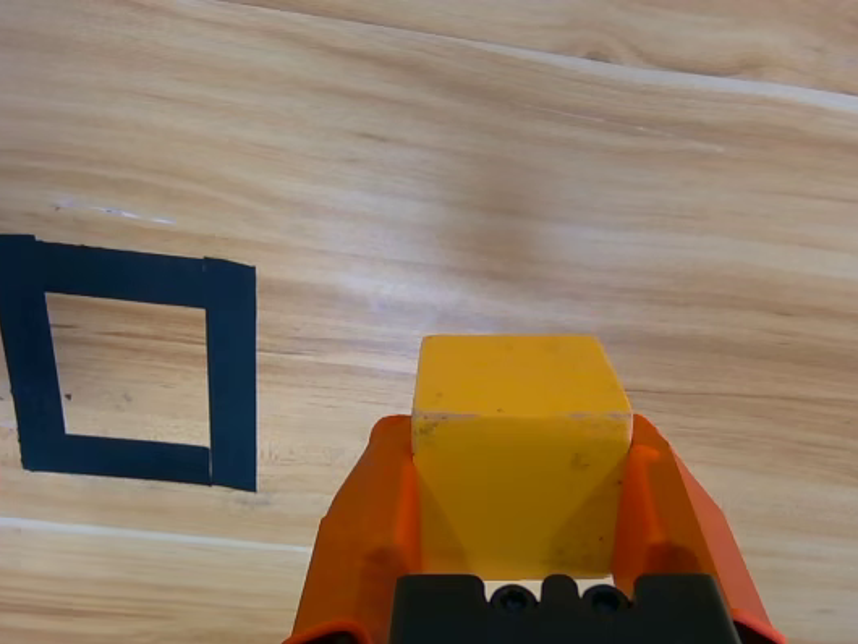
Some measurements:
### will need to grip the square at 230,372, how wide is it
10.2cm.

